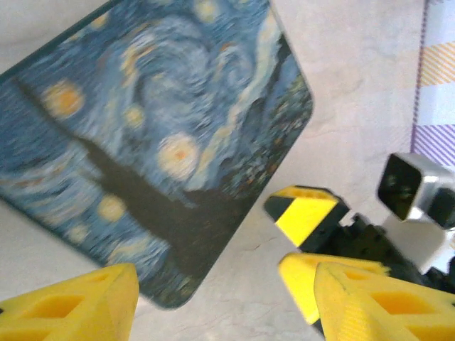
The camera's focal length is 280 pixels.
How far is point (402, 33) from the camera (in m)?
0.499
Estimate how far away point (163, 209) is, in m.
0.135
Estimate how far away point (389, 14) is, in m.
0.457
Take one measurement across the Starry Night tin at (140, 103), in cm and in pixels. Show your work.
Real size ≈ 13.2 cm
Edge pixels: (49, 41), (263, 187)
Apparent size = √((263 − 49)² + (187 − 41)²) = 259 px
